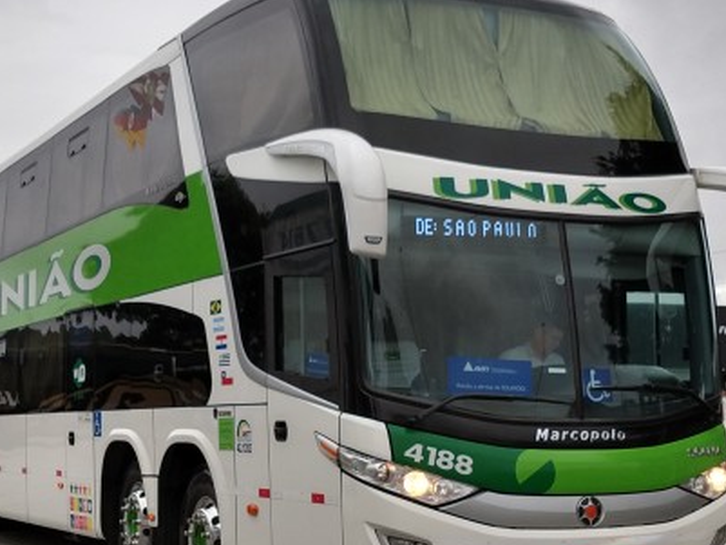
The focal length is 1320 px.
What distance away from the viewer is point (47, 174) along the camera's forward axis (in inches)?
508

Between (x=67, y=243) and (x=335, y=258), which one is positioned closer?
(x=335, y=258)

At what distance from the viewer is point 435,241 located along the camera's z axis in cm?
739

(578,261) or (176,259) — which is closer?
(578,261)

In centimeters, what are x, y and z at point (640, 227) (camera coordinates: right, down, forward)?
(166, -27, 795)

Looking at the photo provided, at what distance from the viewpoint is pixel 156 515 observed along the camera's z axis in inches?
385

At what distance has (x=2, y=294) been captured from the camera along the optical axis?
46.3 feet

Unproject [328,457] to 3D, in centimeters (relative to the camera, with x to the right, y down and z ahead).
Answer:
(-19, 103, 734)

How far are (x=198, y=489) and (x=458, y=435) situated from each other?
2.88 metres

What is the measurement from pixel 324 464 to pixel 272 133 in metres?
2.16

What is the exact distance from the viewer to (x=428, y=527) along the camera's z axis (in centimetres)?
690

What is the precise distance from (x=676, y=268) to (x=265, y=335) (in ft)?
8.34

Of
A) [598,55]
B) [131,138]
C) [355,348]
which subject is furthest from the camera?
[131,138]

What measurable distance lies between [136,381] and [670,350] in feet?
14.6

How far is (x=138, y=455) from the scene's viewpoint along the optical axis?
1020cm

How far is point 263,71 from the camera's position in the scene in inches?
334

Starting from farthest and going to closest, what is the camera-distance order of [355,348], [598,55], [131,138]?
[131,138]
[598,55]
[355,348]

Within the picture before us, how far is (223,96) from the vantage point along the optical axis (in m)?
9.13

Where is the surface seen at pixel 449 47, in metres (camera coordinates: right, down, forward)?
(0.54, -1.39, 8.22)

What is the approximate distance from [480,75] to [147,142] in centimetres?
327

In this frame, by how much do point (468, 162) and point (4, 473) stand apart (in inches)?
324

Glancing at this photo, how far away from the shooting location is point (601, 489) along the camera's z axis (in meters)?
7.22

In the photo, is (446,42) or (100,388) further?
(100,388)
